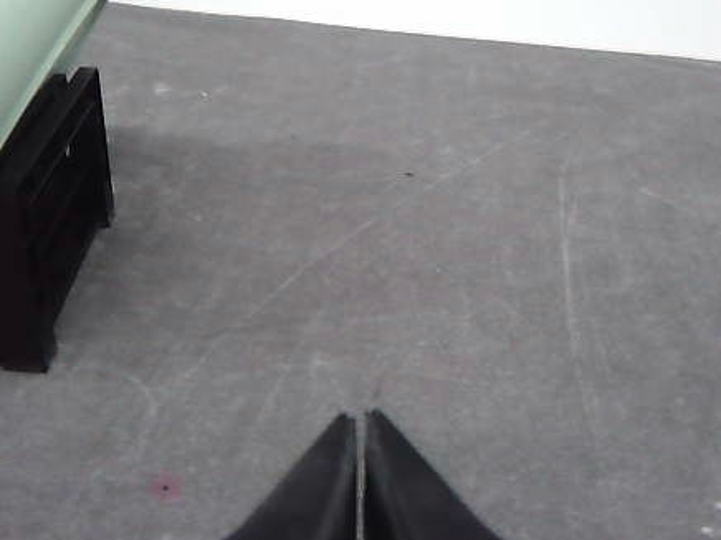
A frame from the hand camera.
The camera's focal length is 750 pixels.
the surface at (x=245, y=261) depth from viewpoint - 36.5 centimetres
range to the surface at (x=23, y=380) - 28.6 centimetres
the surface at (x=344, y=532) range from camera - 10.0 centimetres
the surface at (x=136, y=304) camera range - 32.9 centimetres
